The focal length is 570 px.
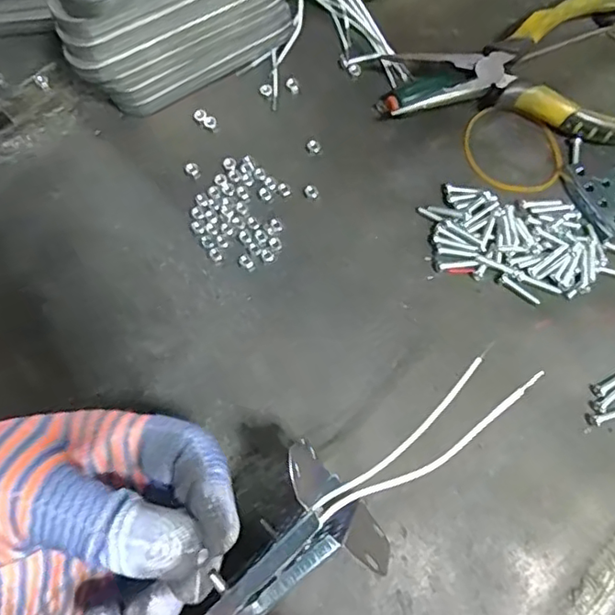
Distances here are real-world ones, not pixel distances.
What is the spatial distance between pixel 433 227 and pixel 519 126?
0.08m

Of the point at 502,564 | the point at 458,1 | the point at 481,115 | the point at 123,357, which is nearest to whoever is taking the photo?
the point at 502,564

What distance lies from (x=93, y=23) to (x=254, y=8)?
84mm

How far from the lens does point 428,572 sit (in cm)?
25.1

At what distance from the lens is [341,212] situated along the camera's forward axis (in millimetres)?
301

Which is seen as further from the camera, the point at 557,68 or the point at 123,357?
the point at 557,68

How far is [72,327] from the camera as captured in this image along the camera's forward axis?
0.953 feet

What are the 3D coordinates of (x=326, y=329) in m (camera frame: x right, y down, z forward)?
(0.009, 0.010, 0.282)

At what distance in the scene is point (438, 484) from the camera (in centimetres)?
25.7

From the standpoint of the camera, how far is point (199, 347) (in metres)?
0.28

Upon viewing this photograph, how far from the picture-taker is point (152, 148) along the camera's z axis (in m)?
0.32

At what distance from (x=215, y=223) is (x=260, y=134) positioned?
61 millimetres

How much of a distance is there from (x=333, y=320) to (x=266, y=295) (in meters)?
0.04

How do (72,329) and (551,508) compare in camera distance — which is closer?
(551,508)

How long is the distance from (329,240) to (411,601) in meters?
0.17

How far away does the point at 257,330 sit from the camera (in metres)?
0.28

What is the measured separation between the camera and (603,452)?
0.862 feet

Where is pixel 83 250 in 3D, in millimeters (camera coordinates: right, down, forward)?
(-116, -30, 301)

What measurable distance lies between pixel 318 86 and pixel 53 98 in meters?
0.15

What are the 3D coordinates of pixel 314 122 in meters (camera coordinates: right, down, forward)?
(0.004, -0.104, 0.317)

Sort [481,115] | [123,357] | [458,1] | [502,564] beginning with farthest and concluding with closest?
[458,1]
[481,115]
[123,357]
[502,564]

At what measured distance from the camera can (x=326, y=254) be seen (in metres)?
0.29

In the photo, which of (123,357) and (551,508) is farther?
(123,357)
